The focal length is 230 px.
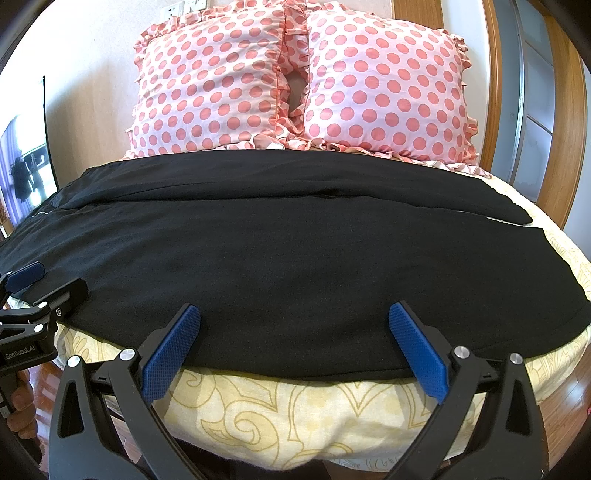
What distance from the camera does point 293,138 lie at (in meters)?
0.432

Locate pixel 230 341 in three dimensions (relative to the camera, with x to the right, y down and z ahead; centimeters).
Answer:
(-3.3, 5.1, 10.5)

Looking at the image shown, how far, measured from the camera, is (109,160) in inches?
23.87

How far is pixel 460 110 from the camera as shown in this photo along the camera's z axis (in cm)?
33.8

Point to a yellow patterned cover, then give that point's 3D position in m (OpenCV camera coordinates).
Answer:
(313, 413), at (0.008, 0.076, 0.079)

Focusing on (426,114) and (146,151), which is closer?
(426,114)

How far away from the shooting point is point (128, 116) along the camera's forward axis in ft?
1.718

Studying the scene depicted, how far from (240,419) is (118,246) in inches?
6.97

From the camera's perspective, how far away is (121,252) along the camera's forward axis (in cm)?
15.4

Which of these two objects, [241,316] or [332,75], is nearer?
[241,316]

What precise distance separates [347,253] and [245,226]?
0.284ft

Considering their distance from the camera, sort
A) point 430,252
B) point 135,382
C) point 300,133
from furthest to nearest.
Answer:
point 300,133, point 430,252, point 135,382

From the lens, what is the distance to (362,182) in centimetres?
25.2

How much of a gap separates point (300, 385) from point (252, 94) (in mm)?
514

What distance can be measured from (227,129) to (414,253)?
44.1 centimetres

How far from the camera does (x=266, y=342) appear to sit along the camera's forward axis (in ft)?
0.344

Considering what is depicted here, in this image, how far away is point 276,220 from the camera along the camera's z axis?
0.640 feet

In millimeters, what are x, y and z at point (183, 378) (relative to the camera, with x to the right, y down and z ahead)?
(-56, 69, 89)
